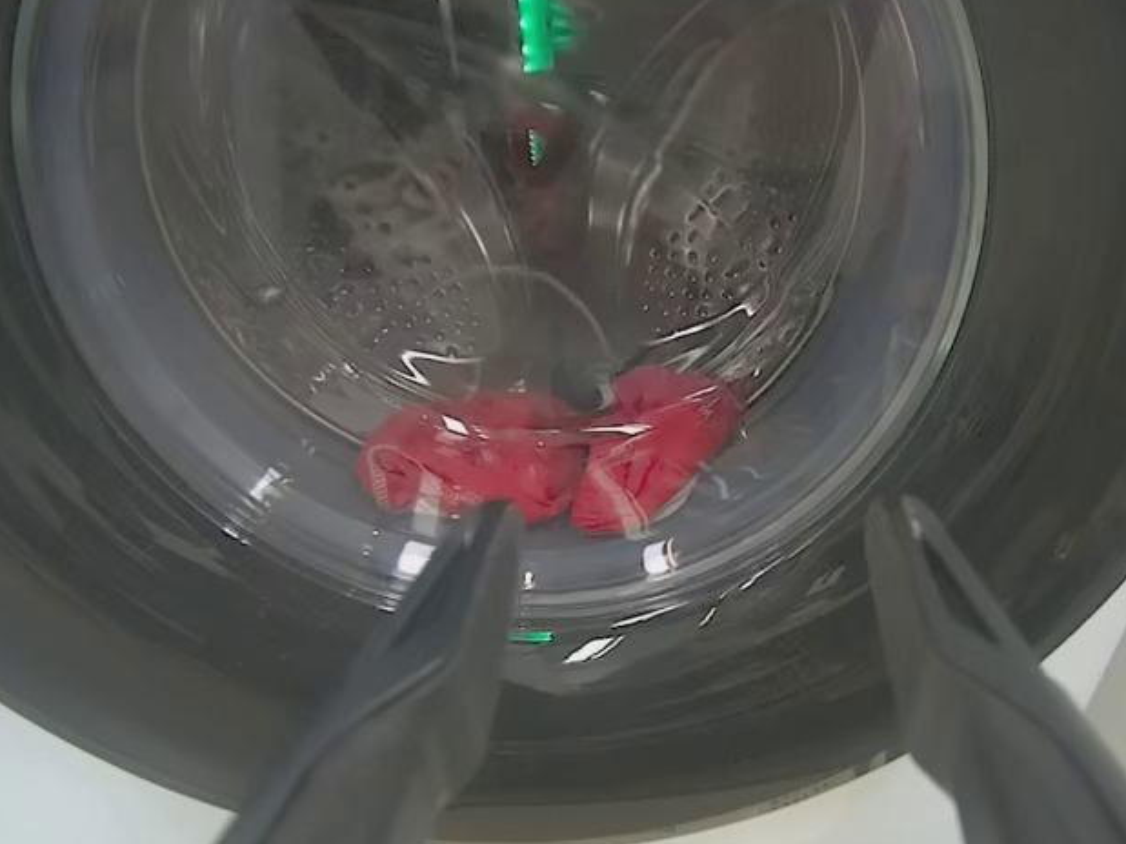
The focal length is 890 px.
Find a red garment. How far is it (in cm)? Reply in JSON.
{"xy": [681, 406], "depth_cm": 40.8}
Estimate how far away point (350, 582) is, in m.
0.360
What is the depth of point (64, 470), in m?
0.297
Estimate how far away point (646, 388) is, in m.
0.405
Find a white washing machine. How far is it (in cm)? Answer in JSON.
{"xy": [179, 106], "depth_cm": 30.6}
